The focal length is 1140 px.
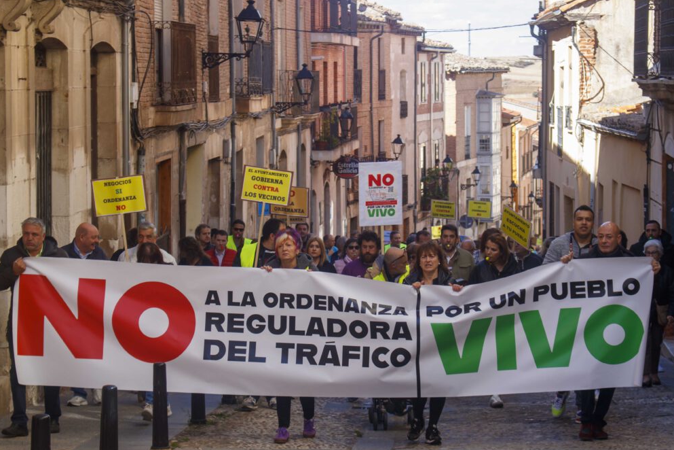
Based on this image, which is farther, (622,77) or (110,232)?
(622,77)

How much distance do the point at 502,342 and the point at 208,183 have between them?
13054 mm

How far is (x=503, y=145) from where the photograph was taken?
6341 centimetres

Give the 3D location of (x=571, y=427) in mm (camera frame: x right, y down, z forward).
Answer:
(1832, 1575, 8851)

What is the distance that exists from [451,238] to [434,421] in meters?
3.35

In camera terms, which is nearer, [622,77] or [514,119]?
[622,77]

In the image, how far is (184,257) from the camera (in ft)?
32.0

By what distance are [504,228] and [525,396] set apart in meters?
3.18

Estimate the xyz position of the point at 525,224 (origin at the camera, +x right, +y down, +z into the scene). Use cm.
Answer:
(223, 0, 1344)

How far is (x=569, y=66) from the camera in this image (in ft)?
86.1

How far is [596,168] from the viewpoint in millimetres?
22610

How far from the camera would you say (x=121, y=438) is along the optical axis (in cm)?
848

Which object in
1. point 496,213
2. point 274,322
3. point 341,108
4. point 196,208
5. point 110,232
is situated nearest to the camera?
point 274,322

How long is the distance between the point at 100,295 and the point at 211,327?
2.75 feet

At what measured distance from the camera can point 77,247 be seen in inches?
377

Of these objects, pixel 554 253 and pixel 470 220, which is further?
pixel 470 220

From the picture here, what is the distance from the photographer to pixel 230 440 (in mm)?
8313

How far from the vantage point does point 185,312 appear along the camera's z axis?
8237mm

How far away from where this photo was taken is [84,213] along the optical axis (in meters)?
12.8

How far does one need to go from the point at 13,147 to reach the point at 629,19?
16771 millimetres

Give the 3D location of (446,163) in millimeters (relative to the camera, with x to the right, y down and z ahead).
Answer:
(4786, -2674, 49426)

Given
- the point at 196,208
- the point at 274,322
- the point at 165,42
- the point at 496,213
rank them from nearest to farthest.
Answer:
the point at 274,322 < the point at 165,42 < the point at 196,208 < the point at 496,213

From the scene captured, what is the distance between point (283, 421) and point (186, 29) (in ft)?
32.5
